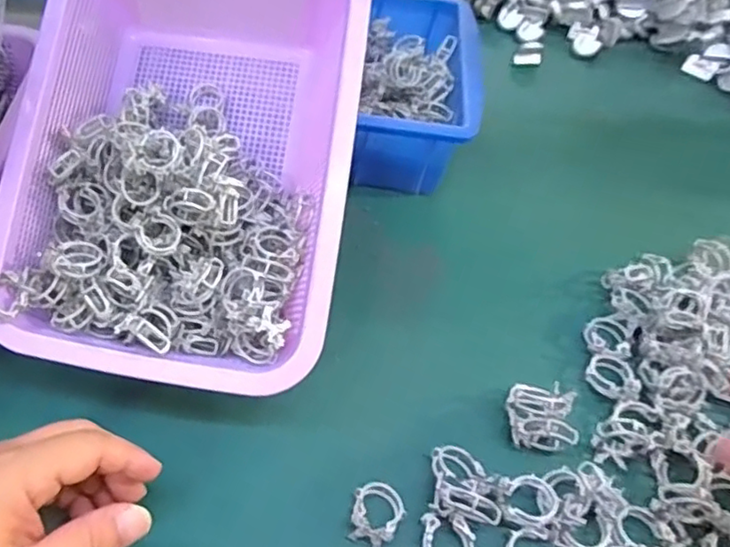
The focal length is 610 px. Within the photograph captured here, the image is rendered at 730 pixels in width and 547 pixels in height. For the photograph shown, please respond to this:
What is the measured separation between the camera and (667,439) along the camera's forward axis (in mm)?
394

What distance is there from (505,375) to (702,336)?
118 mm

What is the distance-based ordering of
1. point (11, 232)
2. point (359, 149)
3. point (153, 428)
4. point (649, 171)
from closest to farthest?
point (11, 232), point (153, 428), point (359, 149), point (649, 171)

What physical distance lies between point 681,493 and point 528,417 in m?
0.080

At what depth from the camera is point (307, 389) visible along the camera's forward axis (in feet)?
1.257

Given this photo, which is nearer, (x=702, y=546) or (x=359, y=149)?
(x=702, y=546)

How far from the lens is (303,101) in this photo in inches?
16.61

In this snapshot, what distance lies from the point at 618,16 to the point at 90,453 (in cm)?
63.0

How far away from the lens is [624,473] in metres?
0.386

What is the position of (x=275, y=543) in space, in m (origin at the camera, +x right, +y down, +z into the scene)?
(-0.050, 0.142, 0.324)

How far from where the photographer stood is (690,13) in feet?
2.118

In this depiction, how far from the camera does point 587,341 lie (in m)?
0.431

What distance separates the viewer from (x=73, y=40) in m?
0.352

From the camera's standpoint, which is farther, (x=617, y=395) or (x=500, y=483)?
(x=617, y=395)

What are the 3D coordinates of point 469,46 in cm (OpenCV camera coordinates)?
(7.7, -17.9, 49.9)

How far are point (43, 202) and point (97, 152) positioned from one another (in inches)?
1.76

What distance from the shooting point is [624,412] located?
0.410 meters

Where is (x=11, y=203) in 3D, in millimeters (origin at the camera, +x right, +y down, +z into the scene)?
(-203, -40, 315)

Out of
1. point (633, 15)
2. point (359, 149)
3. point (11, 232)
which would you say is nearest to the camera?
point (11, 232)

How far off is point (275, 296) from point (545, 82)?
38.5 cm

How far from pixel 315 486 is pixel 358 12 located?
275 mm

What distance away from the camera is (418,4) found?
0.535 m
